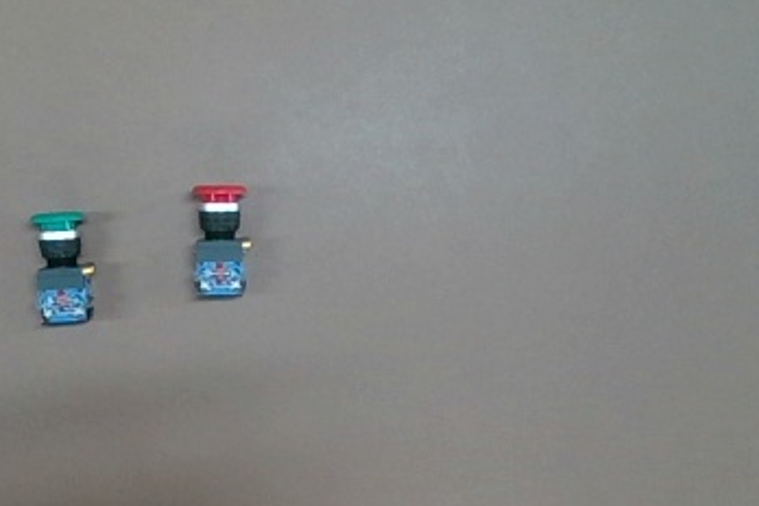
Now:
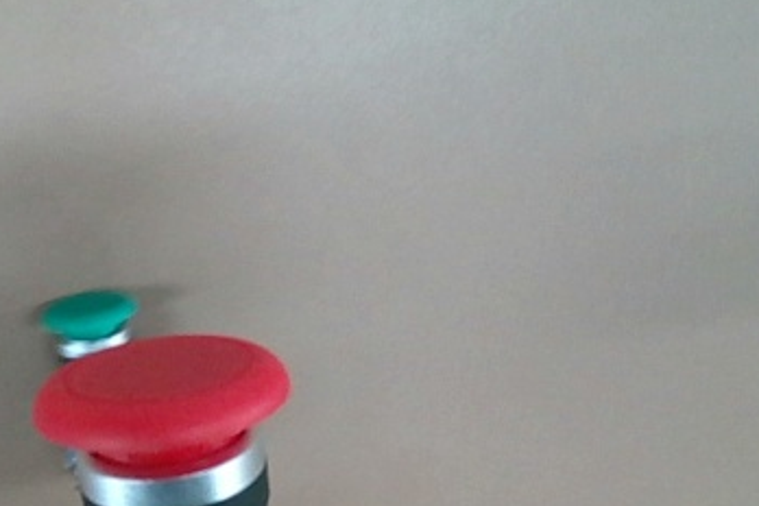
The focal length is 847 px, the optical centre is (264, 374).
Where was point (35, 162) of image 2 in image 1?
[42, 133]
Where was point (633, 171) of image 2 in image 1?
[389, 157]
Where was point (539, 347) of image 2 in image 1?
[337, 263]
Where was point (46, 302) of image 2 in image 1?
[41, 214]
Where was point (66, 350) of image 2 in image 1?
[47, 234]
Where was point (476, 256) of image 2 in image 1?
[295, 202]
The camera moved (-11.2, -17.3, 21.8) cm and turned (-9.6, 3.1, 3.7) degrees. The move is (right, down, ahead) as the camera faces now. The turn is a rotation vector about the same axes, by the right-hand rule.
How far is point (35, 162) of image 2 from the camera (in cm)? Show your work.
Match in image 1: (42, 133)
Lens distortion: small
With the camera's turn undone = (42, 133) rotated by (9.6, -3.1, -3.7) degrees = (-45, -17)
Disparity in y = -17 - 162 = -179 px
Pixels from centre = -17 - 374 = -391 px
Depth = (focal length · move down - pixels from centre · move ahead) / disparity = (847 · (-17.3) - (-391) · 21.8) / (-179) = (-14653.1 - (-8523.8)) / (-179) = -6129.3 / (-179) = 34.2 cm
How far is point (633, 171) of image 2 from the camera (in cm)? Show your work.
Match in image 1: (389, 157)
Lens distortion: small
With the camera's turn undone = (389, 157) rotated by (9.6, -3.1, -3.7) degrees = (329, -7)
Disparity in x = 329 - 633 = -304 px
Pixels from centre = 329 - 264 = 65 px
Depth = (focal length · move right - pixels from centre · move ahead) / disparity = (847 · (-11.2) - 65 · 21.8) / (-304) = (-9486.4 - 1417) / (-304) = -10903.4 / (-304) = 35.9 cm
